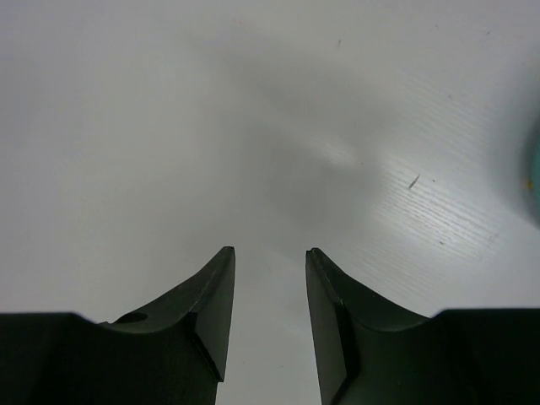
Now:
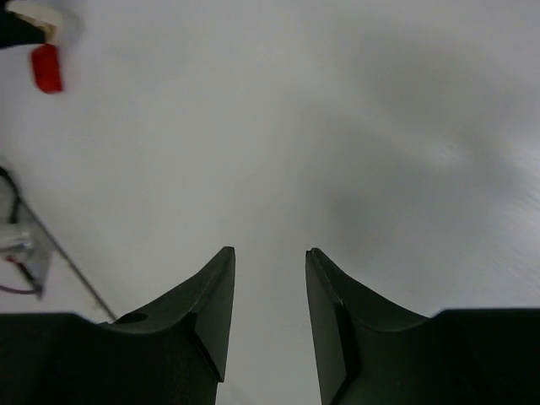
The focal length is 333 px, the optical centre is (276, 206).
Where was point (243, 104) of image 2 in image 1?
[115, 155]
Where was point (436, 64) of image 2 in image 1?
[263, 124]
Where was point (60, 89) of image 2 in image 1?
out of view
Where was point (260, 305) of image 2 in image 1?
hidden
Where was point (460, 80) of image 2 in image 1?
[280, 135]
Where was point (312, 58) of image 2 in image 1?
[171, 117]
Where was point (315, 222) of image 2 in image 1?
[190, 251]
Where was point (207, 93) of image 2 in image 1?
[80, 145]
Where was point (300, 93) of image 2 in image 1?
[165, 145]
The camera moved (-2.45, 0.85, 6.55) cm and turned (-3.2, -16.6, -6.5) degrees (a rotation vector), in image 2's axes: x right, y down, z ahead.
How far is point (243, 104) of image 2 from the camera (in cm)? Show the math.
Match in image 1: (115, 155)
Lens distortion: small
Without the rotation = (115, 155) rotated by (3.2, 16.6, 6.5) degrees = (228, 130)
Shift in y = 130 - 104 = 26 px
Pixels from centre = 130 - 206 = -76 px
Depth = (focal length * move down - pixels from centre * move ahead) / shift = (333 * 0.85 - (-76) * 6.55) / 26 = (283.05 - (-497.8)) / 26 = 780.85 / 26 = 30.0 cm
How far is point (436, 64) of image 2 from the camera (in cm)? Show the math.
Match in image 1: (263, 124)
Lens distortion: small
Without the rotation = (263, 124) rotated by (3.2, 16.6, 6.5) degrees = (373, 105)
Shift in x = 373 - 436 = -63 px
Pixels from centre = 373 - 276 = 97 px
Depth = (focal length * move right - pixels from centre * move ahead) / shift = (333 * (-2.45) - 97 * 6.55) / (-63) = (-815.85 - 635.35) / (-63) = -1451.2 / (-63) = 23.0 cm
